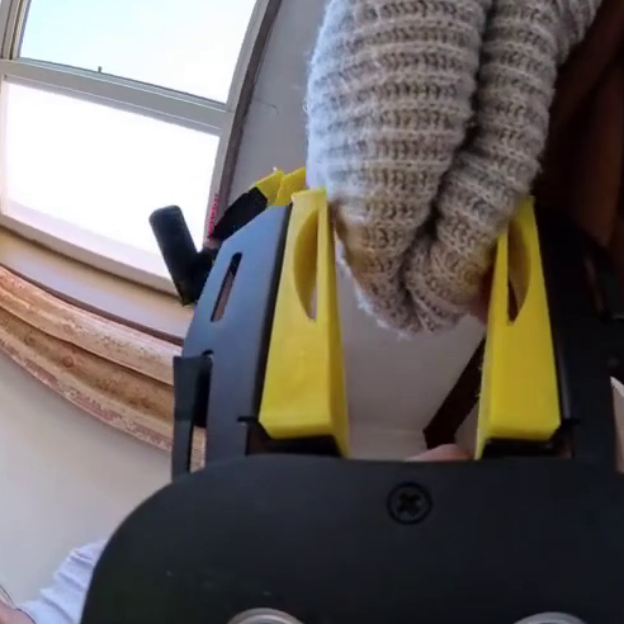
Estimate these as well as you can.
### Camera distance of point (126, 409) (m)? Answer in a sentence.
Looking through the camera, point (126, 409) is about 1.218 meters away.

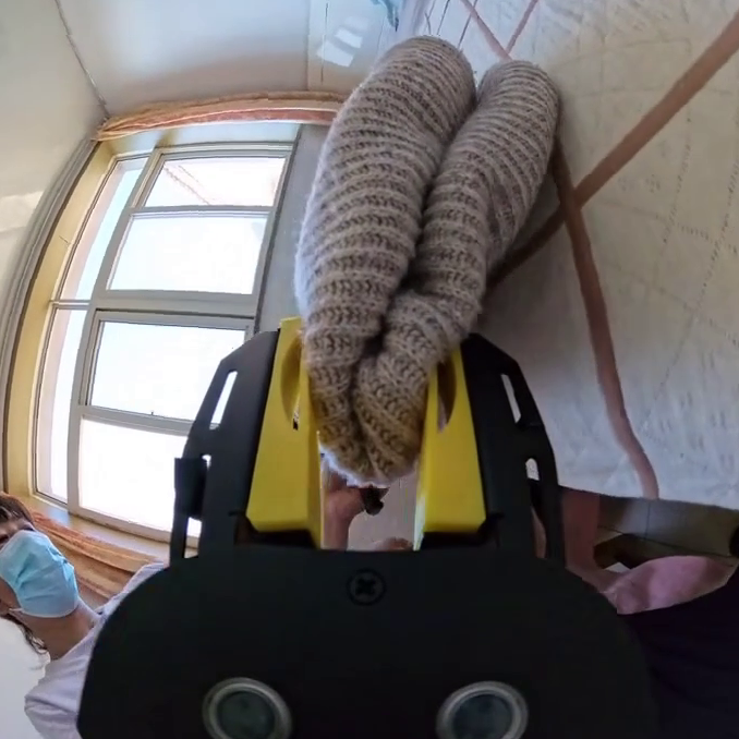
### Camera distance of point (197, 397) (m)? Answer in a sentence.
Looking through the camera, point (197, 397) is about 1.740 meters away.

